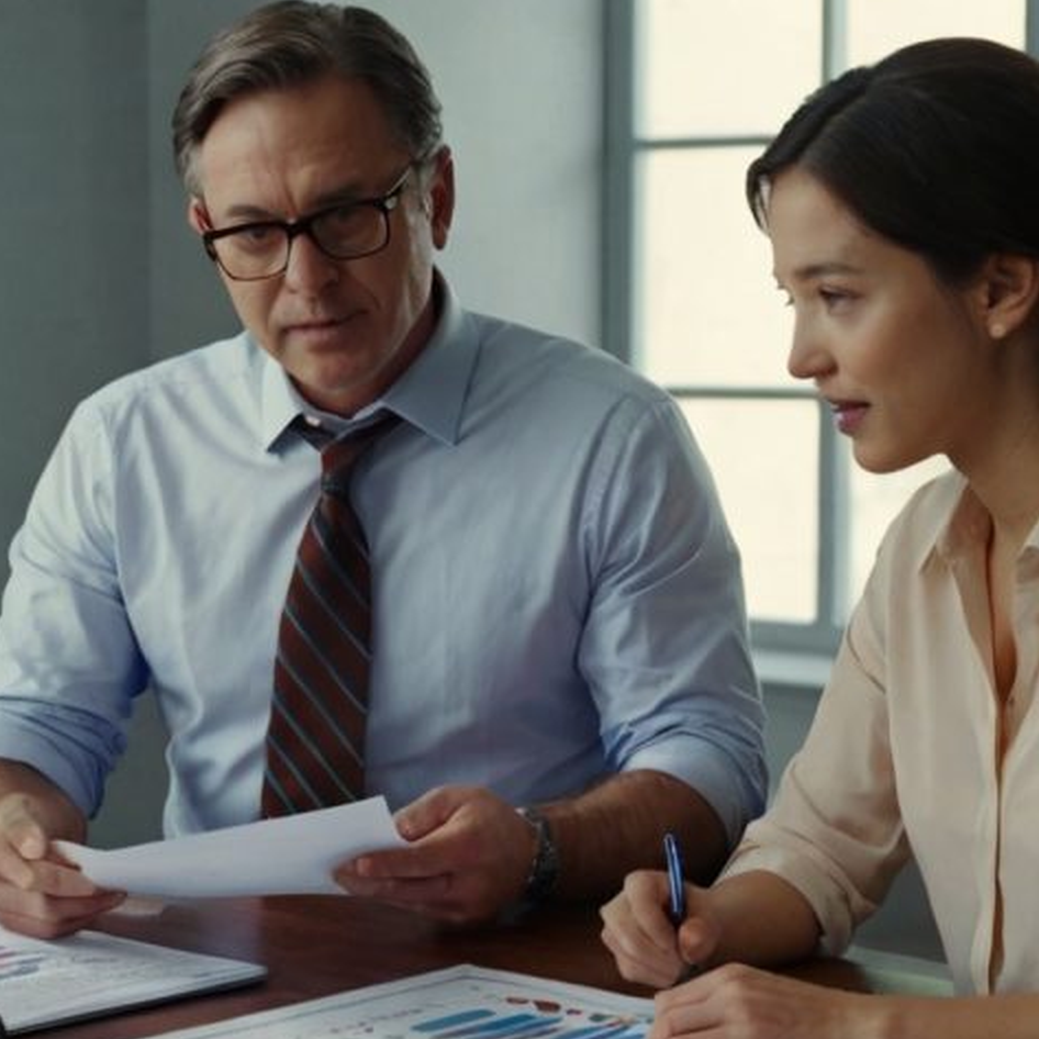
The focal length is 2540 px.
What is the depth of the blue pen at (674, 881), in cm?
171.2
